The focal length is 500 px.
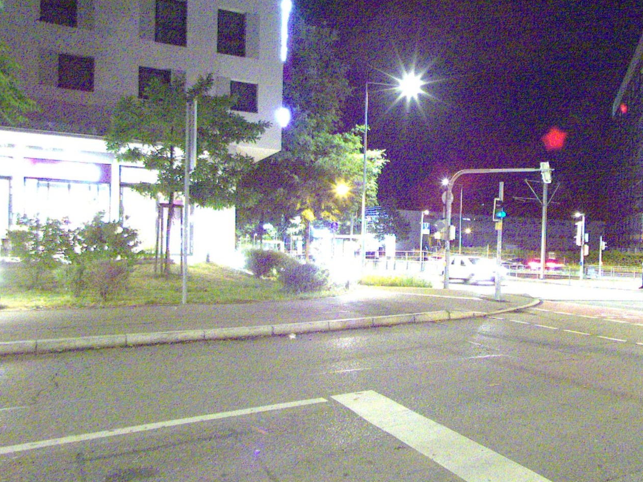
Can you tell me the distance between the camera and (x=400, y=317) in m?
9.74

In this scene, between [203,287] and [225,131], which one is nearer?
[203,287]

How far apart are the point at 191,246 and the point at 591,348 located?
1677 centimetres

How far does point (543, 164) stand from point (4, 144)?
2348 cm

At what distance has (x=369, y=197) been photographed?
31224mm

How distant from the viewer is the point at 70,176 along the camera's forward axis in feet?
63.3

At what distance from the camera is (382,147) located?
1296 inches

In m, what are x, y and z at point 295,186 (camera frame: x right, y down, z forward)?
(-1.55, -3.22, 30.72)

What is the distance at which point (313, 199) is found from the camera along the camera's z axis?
31494 millimetres

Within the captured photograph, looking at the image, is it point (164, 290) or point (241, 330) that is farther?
point (164, 290)

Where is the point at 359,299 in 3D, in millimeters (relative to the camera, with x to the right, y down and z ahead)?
(833, 1225, 10814)

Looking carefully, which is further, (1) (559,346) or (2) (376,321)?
(2) (376,321)

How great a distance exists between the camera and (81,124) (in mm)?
16701

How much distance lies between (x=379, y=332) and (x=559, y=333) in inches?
127

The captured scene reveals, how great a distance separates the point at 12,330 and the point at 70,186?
562 inches

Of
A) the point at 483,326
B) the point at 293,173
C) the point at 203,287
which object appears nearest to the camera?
the point at 483,326

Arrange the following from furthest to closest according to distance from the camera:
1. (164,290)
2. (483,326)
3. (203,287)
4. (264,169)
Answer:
(264,169) > (203,287) > (164,290) > (483,326)

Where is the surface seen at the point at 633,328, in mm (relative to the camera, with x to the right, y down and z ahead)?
(5888, 1597, 9209)

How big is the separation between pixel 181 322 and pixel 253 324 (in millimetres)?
1111

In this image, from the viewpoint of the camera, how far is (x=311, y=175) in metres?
31.0

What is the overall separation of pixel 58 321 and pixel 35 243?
4213 millimetres

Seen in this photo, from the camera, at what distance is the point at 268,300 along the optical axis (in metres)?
10.1

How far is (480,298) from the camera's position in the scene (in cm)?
1357
